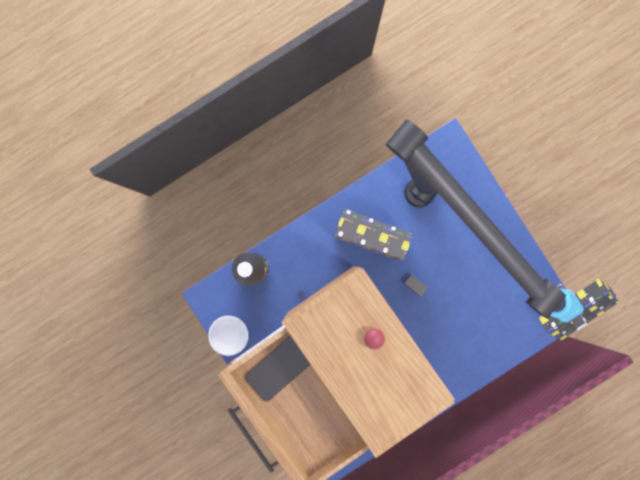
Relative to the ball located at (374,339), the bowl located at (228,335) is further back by 1.5 ft.
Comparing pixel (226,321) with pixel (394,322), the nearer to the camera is pixel (394,322).
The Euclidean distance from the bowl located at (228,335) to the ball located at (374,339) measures 1.9 ft.
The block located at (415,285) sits 8.3 ft from the camera.
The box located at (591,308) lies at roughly 7.6 ft from the camera.
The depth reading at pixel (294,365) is 7.5 ft.
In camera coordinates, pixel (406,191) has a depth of 8.4 ft.
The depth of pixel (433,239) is 8.5 ft.
